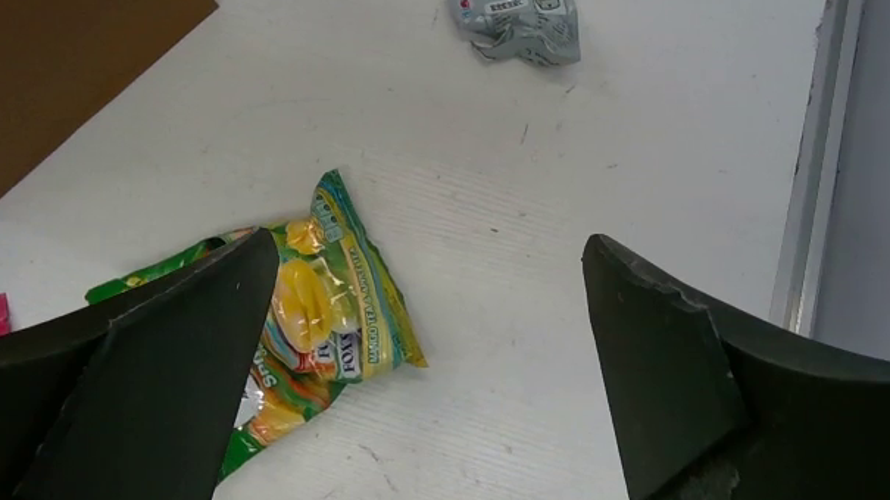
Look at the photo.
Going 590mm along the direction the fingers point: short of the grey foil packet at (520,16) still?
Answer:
No
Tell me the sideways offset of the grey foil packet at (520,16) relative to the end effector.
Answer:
5.0cm to the right
